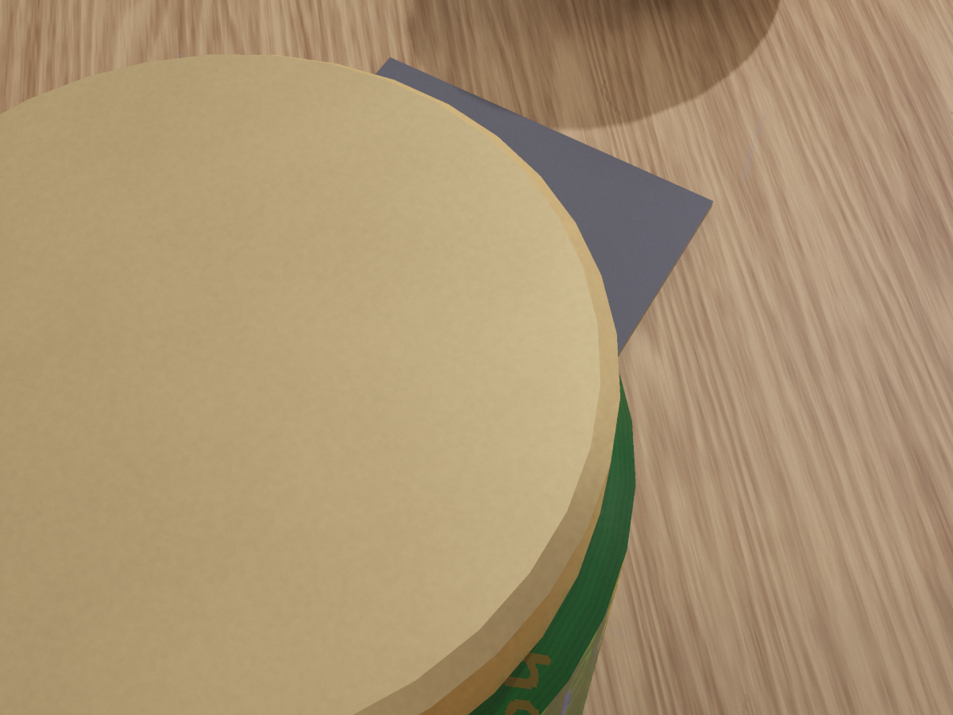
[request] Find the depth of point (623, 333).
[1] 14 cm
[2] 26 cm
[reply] [2]
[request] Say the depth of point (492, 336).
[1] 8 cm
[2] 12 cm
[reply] [2]
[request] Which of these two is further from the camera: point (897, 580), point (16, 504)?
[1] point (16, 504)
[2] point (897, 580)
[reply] [2]
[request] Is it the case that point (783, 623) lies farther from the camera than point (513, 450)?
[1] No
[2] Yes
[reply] [2]
